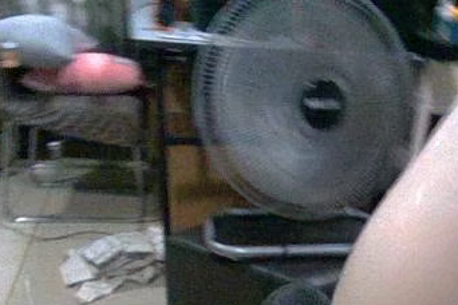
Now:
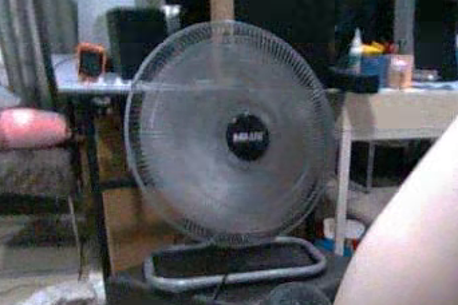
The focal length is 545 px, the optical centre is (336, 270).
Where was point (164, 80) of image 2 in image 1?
[239, 35]
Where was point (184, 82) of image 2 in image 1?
[260, 38]
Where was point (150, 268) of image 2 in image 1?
[209, 231]
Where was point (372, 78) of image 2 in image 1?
[457, 45]
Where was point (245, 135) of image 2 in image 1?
[319, 101]
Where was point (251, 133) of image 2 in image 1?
[325, 98]
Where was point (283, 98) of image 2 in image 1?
[363, 62]
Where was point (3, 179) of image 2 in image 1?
[73, 124]
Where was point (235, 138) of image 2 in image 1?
[307, 103]
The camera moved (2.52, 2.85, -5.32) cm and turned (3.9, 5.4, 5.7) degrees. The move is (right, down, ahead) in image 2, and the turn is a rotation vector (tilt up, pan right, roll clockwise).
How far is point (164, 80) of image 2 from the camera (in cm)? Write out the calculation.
Match in image 1: (239, 35)
Lens distortion: small
With the camera's turn undone = (239, 35) rotated by (-3.9, -5.4, -5.7) degrees = (167, 86)
Shift in y = 86 − 80 = 6 px, too small to triangulate
Estimated depth ≈ 96.4 cm
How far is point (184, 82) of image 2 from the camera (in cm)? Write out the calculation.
Match in image 1: (260, 38)
Lens distortion: small
With the camera's turn undone = (260, 38) rotated by (-3.9, -5.4, -5.7) degrees = (189, 88)
Shift in y = 88 − 82 = 6 px, too small to triangulate
Estimated depth ≈ 98.1 cm
